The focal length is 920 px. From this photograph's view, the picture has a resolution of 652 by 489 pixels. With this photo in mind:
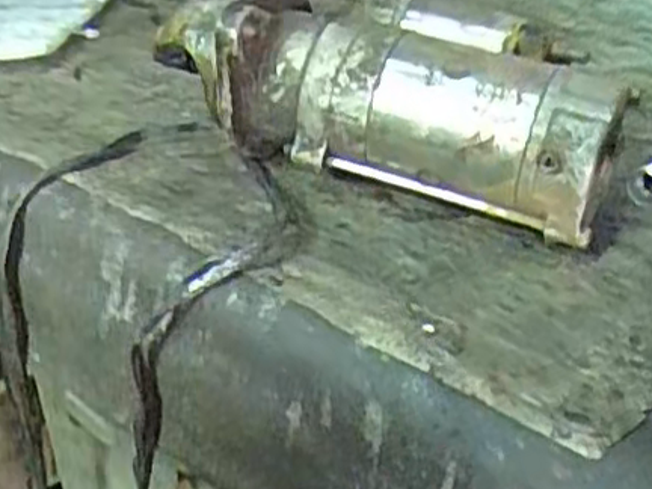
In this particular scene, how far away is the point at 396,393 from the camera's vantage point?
0.362 metres

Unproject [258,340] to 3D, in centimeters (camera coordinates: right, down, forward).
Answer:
(-2.9, 4.2, 40.8)

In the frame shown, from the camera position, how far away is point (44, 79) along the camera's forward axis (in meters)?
0.655

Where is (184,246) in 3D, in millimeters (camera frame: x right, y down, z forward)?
(-69, 1, 457)

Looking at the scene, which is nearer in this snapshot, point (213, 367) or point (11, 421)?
point (213, 367)

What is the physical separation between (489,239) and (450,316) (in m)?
0.087

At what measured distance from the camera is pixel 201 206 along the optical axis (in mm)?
502

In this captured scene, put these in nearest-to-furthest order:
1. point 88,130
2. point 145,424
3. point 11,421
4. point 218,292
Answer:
point 218,292 < point 145,424 < point 88,130 < point 11,421

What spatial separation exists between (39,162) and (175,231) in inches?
4.63

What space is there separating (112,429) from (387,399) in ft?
0.771

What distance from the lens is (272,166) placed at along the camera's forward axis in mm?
535

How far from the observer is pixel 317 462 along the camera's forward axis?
400mm

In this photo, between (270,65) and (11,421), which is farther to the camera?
(11,421)

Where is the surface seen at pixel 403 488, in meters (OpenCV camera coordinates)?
(0.031, 0.097, 0.365)

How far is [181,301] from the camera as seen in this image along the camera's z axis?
43.1cm

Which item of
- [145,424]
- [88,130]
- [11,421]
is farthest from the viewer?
[11,421]

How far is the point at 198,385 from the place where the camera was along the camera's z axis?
0.438 meters

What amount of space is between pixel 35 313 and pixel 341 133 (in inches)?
8.07

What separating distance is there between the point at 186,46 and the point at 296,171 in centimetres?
9.3

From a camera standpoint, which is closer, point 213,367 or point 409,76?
point 213,367

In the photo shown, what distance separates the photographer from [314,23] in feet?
1.651

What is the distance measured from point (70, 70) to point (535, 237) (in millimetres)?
373

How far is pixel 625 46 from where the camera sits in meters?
0.774
